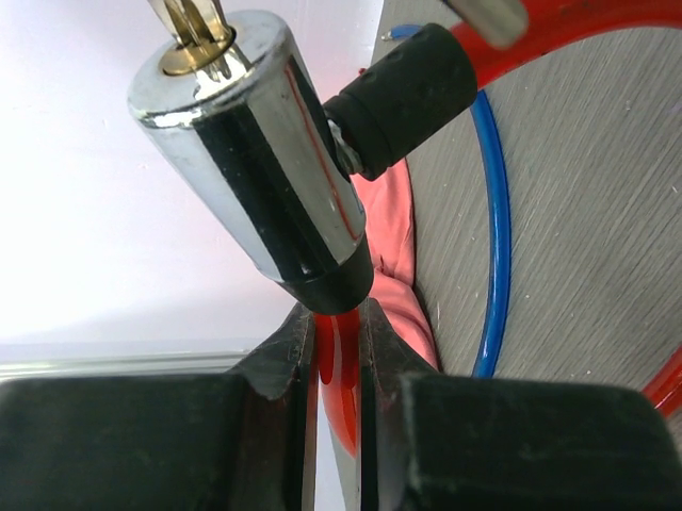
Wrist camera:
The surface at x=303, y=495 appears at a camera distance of 0.077 meters.
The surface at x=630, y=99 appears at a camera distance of 0.194 meters.
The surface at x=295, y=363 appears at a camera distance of 0.086 meters.
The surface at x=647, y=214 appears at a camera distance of 0.186 meters.
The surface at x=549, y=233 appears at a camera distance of 0.242 meters.
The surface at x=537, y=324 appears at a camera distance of 0.250 meters.
